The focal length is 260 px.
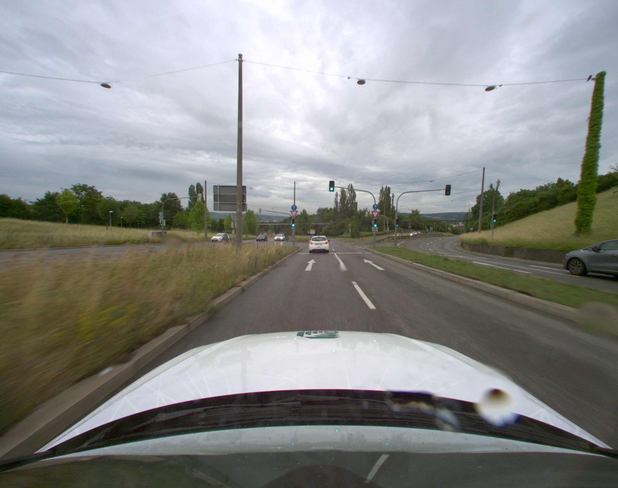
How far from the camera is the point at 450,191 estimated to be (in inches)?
968

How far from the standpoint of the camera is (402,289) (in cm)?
694

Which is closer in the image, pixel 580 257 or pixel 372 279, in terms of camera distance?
pixel 372 279

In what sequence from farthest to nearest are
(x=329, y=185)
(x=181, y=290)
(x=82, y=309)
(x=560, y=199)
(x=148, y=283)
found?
(x=560, y=199) → (x=329, y=185) → (x=181, y=290) → (x=148, y=283) → (x=82, y=309)

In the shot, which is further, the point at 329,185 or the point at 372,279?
the point at 329,185

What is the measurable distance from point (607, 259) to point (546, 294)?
292 inches

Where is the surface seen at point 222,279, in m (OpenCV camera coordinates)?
(-2.28, 0.92, 6.86)

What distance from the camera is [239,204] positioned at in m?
15.4

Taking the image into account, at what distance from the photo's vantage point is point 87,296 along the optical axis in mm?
3876

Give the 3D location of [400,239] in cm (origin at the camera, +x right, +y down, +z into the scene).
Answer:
(1660, -82, 4585)

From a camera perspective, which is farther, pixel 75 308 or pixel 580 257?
pixel 580 257

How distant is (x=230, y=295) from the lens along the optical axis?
629 centimetres

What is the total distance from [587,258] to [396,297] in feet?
32.9

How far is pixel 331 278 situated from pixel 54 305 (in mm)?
6904

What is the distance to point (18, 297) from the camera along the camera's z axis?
399 centimetres

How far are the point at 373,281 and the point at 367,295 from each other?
6.18 feet

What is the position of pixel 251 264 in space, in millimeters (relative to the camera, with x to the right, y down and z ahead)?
(-2164, 761, 9697)

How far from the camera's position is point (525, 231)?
2210cm

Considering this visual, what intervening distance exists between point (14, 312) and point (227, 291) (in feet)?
11.5

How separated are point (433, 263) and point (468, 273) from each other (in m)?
2.60

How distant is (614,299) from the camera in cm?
479

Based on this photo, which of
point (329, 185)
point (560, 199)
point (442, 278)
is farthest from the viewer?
point (560, 199)

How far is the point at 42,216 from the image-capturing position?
6360 centimetres
